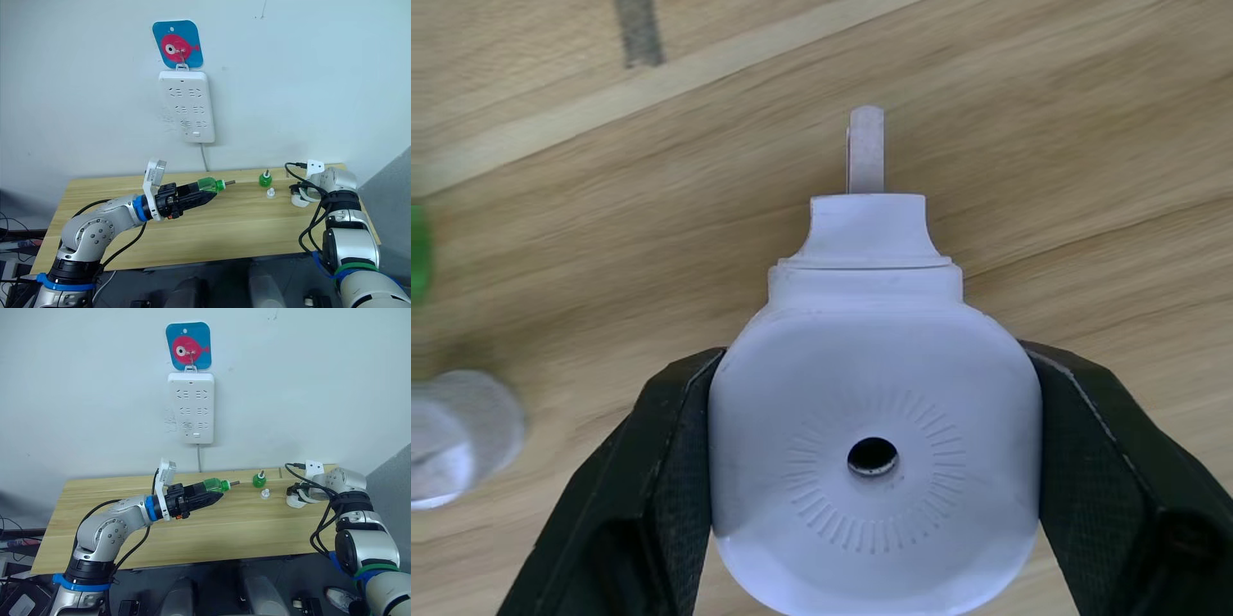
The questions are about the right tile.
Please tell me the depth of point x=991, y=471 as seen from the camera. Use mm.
81 millimetres from the camera.
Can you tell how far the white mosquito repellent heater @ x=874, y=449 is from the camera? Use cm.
8.8 centimetres.
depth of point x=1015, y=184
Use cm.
Looks like 11.5 centimetres.
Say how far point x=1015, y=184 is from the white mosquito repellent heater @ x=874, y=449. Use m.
Roughly 0.070 metres.
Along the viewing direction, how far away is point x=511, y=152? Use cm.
Somewhere near 11.8 centimetres.
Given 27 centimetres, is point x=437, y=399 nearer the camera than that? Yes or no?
Yes
